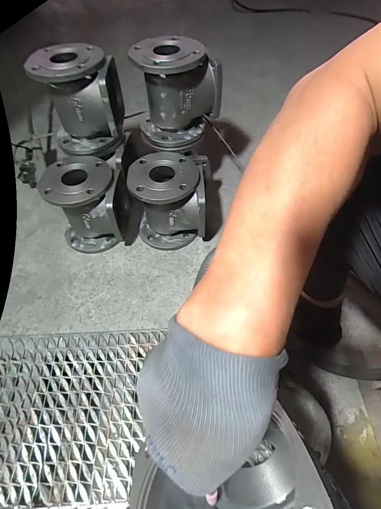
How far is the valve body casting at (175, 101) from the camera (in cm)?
74.6
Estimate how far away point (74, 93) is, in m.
0.675
